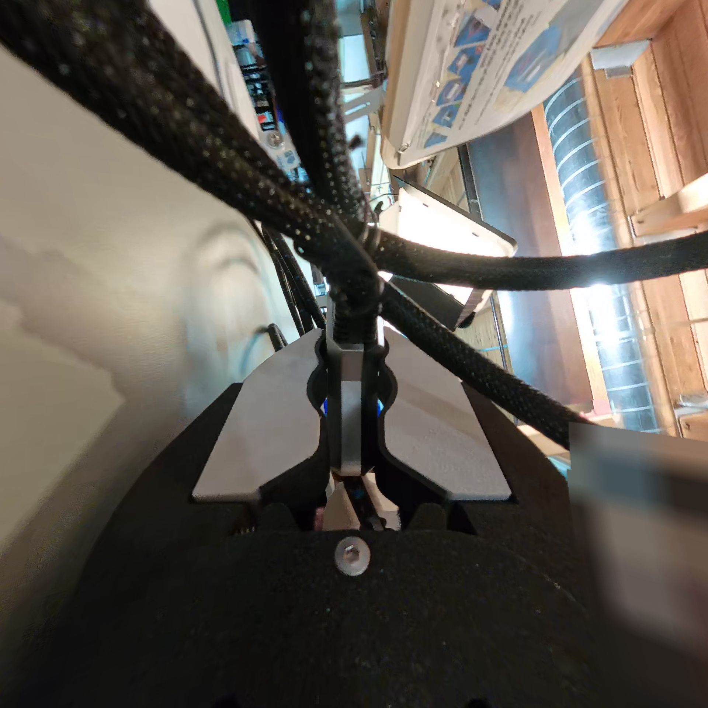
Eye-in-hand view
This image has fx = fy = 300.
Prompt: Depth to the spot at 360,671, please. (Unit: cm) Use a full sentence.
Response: Relative to the camera, the spot at 360,671 sits at a depth of 3.8 centimetres.

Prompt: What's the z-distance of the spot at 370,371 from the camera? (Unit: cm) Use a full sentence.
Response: The spot at 370,371 has a depth from the camera of 10.2 centimetres.

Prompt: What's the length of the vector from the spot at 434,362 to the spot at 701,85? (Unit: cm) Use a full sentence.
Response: In the real scene, the spot at 434,362 and the spot at 701,85 are separated by 299.7 centimetres, point to point.

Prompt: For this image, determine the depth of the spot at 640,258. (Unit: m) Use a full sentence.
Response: The spot at 640,258 appears at a camera distance of 0.064 metres.

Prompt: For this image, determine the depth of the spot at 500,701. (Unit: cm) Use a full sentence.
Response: The distance from the camera to the spot at 500,701 is 3.6 centimetres.

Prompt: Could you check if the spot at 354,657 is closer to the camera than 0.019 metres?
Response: no

